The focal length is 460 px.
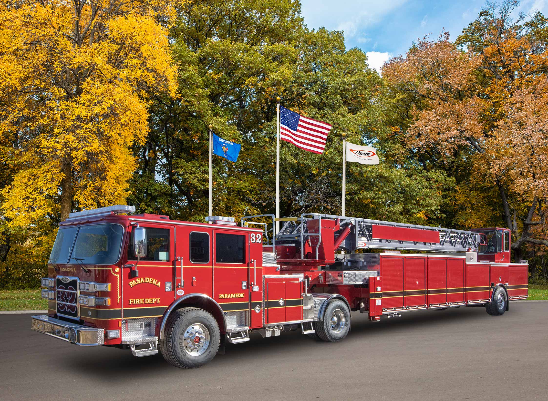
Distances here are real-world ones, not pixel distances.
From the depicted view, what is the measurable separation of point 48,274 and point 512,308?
678 inches

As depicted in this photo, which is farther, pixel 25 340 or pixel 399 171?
pixel 399 171

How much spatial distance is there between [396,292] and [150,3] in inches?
678

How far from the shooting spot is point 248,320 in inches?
352

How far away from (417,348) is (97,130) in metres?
14.7

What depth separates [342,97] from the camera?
93.4 ft

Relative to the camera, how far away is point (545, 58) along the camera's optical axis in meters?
31.7

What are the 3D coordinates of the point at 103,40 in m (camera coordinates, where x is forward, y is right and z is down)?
(21.36, -7.83, -7.36)

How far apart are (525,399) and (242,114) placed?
27.1 metres

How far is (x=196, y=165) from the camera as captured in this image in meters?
26.2

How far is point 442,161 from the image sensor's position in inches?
1391

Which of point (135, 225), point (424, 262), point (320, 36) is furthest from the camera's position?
point (320, 36)

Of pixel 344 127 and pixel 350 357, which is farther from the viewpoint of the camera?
pixel 344 127

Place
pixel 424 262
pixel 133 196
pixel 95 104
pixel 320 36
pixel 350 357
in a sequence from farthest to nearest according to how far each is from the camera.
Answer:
pixel 320 36 > pixel 133 196 > pixel 95 104 > pixel 424 262 > pixel 350 357

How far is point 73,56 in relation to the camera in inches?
738

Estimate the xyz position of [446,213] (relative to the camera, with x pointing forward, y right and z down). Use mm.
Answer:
(35812, 13259, 1034)

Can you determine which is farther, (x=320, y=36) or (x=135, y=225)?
(x=320, y=36)

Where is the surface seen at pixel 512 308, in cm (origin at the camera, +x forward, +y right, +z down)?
(1848, 950, 431)

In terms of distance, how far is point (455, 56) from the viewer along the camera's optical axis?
107ft

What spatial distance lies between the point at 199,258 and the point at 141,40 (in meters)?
14.5

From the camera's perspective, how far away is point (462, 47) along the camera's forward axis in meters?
39.0

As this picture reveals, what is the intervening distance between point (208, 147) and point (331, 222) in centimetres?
1656

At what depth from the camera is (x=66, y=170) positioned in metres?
20.3
